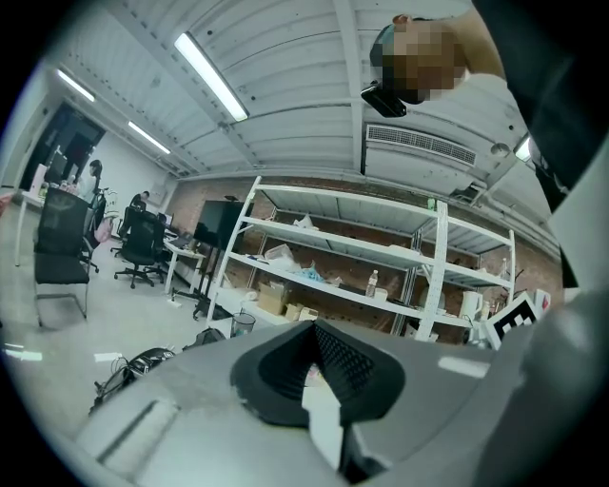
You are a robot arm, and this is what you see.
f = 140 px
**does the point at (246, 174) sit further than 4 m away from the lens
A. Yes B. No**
B. No

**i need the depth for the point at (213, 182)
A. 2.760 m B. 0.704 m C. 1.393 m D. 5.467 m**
A. 2.760 m

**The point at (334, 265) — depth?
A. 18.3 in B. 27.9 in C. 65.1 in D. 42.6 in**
C. 65.1 in

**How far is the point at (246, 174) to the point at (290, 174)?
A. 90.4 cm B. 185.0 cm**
A. 90.4 cm

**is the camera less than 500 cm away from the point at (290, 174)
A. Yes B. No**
A. Yes

